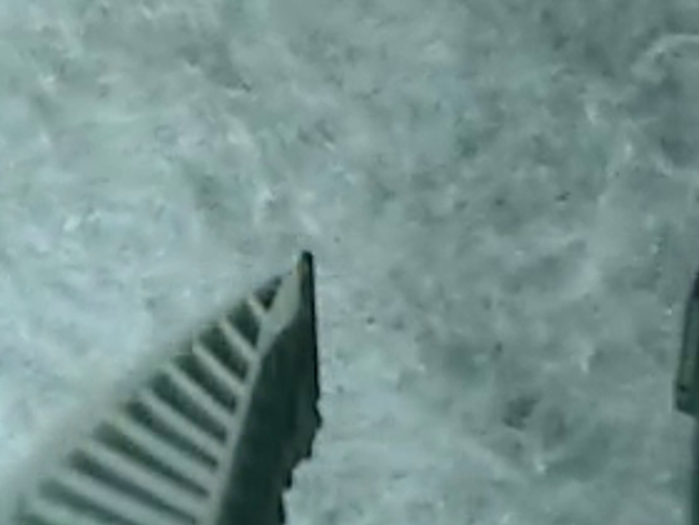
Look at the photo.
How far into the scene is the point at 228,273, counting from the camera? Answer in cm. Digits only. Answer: 18.4
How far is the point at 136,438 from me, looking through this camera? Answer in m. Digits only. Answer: 0.103
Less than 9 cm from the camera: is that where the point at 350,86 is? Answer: No
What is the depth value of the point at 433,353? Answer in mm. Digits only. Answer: 188
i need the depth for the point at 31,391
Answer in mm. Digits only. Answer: 195
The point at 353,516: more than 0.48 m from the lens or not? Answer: No
